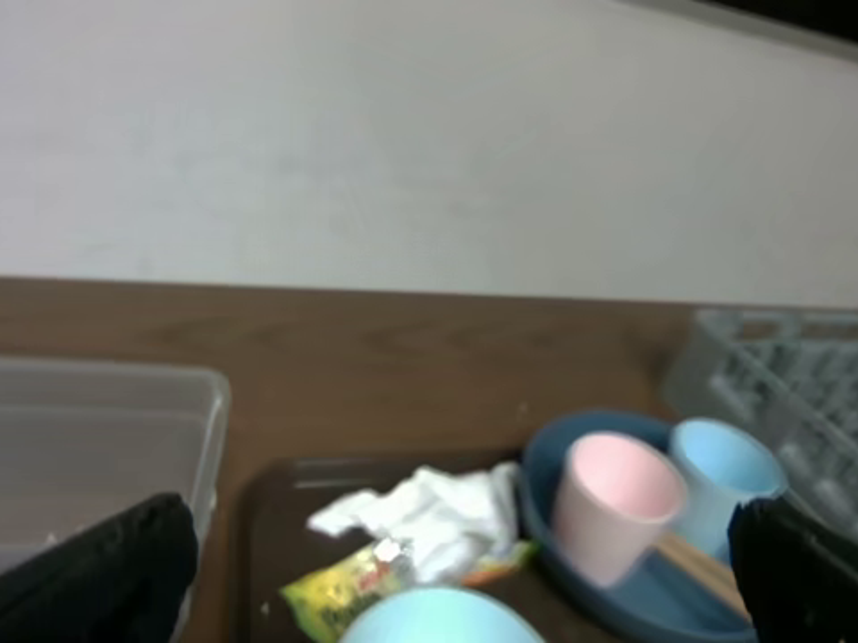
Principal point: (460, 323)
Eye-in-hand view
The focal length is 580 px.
### where is the white tissue relative to the camera? answer as x, y, z in mm, using x right, y down, z forward.
(-10, 132, 405)

